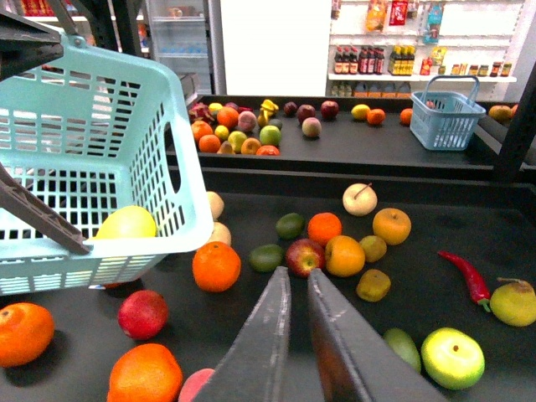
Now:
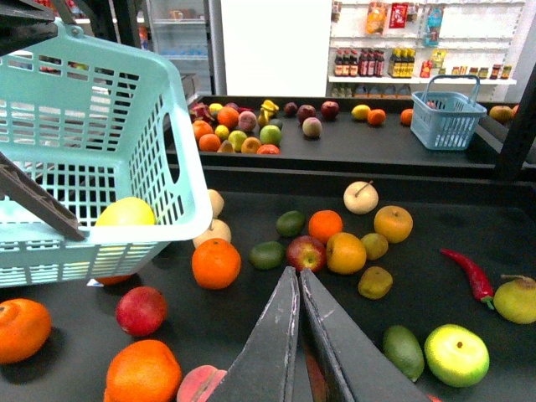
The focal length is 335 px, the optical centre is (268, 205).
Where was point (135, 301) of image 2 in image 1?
[136, 305]
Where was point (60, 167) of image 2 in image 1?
[62, 173]
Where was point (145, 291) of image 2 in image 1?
[146, 294]
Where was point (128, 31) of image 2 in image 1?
[128, 34]
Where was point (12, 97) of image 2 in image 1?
[14, 106]
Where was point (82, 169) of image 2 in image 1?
[83, 175]
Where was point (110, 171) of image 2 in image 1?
[111, 177]
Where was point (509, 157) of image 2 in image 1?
[507, 158]
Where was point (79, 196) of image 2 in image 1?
[80, 202]
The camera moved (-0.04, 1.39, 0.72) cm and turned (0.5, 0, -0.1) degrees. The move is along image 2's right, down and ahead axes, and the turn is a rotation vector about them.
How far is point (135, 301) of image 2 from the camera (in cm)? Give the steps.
In image 1: (136, 305)
Lens distortion: small
Corrected for the turn = (136, 305) rotated by (-0.5, 0, 0.1) degrees = (135, 308)
Shift in y = 308 - 301 = 7 px, too small to triangulate
Estimated depth: about 54.6 cm
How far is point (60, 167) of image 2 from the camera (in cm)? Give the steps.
In image 1: (62, 173)
Lens distortion: small
Corrected for the turn = (62, 173) rotated by (-0.5, 0, 0.1) degrees = (62, 176)
Shift in y = 176 - 167 = 9 px, too small to triangulate
Estimated depth: about 53.4 cm
